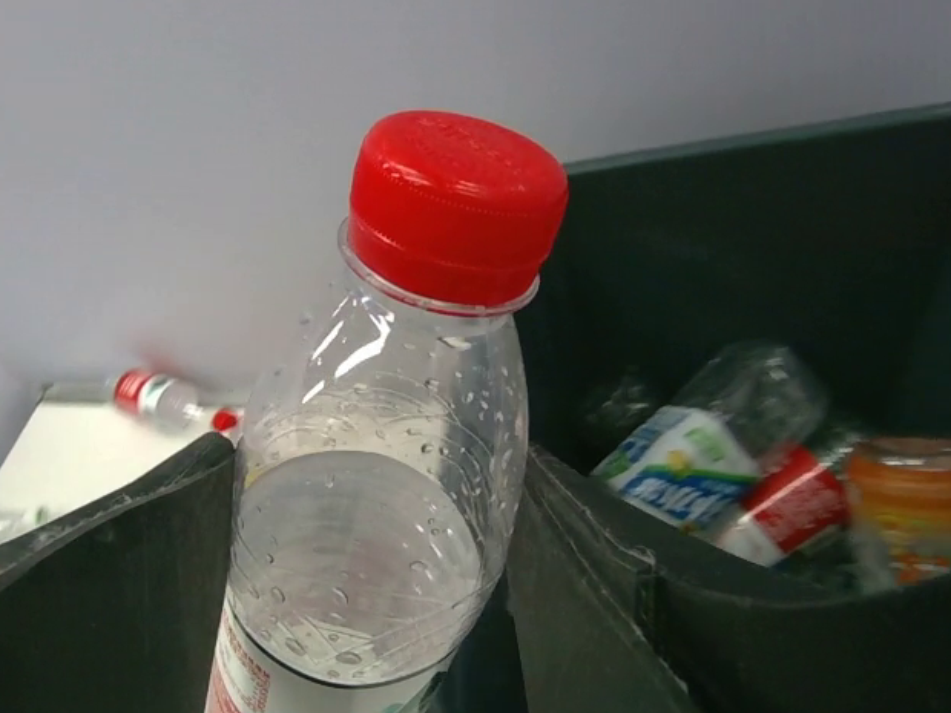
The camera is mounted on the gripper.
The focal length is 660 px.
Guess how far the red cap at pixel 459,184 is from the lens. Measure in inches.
3.7 inches.
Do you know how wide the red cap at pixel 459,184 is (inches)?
1.3 inches.
